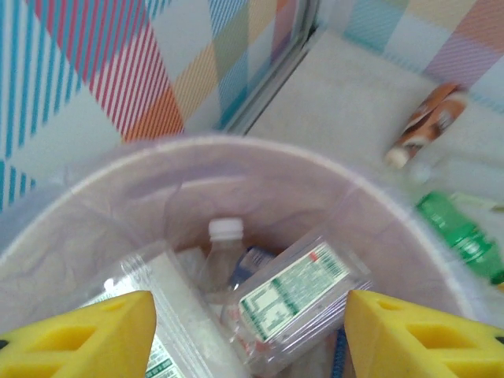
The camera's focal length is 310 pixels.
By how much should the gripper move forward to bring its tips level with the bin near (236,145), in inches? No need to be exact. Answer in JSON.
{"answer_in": 5}
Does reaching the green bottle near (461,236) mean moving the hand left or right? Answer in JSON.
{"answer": "right"}
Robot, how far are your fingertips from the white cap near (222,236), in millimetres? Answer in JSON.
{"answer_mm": 194}
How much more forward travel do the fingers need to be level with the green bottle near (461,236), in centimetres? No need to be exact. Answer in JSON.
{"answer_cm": 27}
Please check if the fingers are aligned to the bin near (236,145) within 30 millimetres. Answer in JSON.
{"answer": true}
